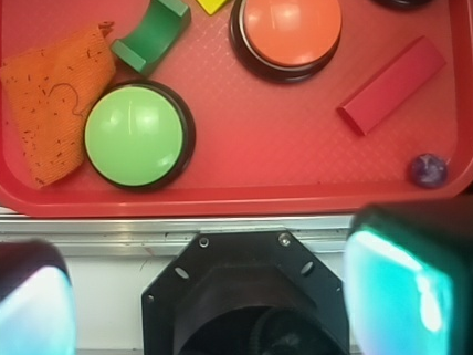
Seen from the camera, which direction should I sweep my arm to get from the red block located at column 392, row 84 over to the orange button located at column 291, row 18: left or right?
[A] right
[B] left

B

If this image were projected onto a see-through screen, is the red block located at column 392, row 84 on the left or right for viewers on the projector's side?
[A] right
[B] left

A

